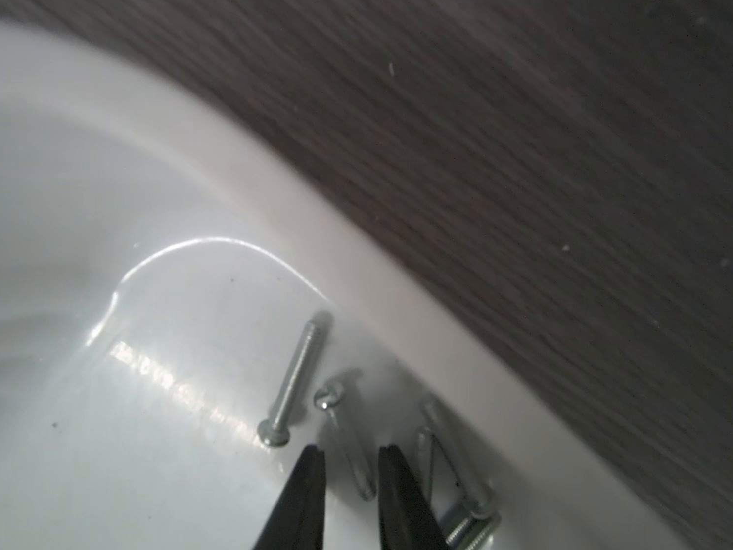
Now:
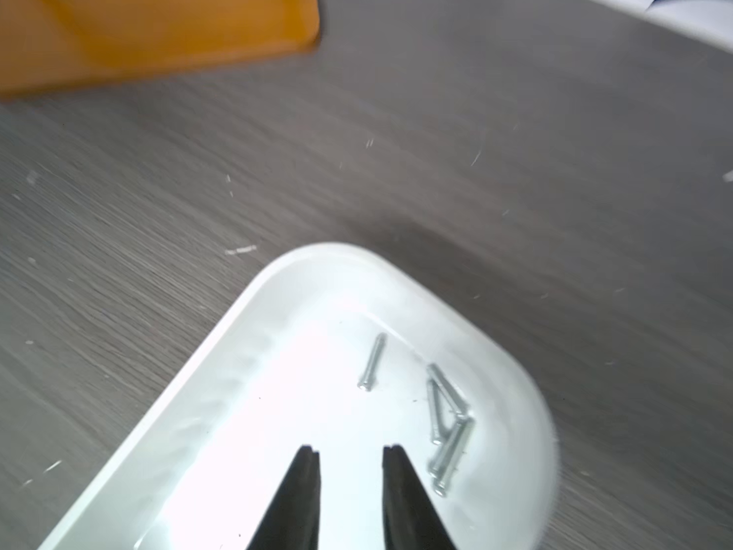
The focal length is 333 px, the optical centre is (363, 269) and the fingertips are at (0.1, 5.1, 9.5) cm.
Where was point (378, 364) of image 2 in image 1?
[307, 385]
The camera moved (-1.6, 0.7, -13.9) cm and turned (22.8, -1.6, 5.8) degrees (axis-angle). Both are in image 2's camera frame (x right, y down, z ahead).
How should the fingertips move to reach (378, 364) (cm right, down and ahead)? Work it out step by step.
In image 1: (307, 385)
Lens distortion: small
With the camera's turn undone = (307, 385) rotated by (-22.8, 1.6, -5.8) degrees = (326, 574)
Disparity in y = 574 − 364 = 210 px
Pixels from centre = 574 − 269 = 305 px
Depth = (focal length × move down − pixels from centre × move ahead) ÷ disparity = (333 × 0.7 − 305 × (-13.9)) ÷ 210 = (233.1 − (-4239.5)) ÷ 210 = 4472.6 ÷ 210 = 21.3 cm
Right of the camera ≈ 0.9 cm
Down from the camera ≈ 5.6 cm
From the fingertips = (right, down, depth) − fingertips = (0.9, 5.6, 21.3) − (0.1, 5.1, 9.5) = (0.8, 0.5, 11.8) cm
Would the fingertips close on that exact spot? no
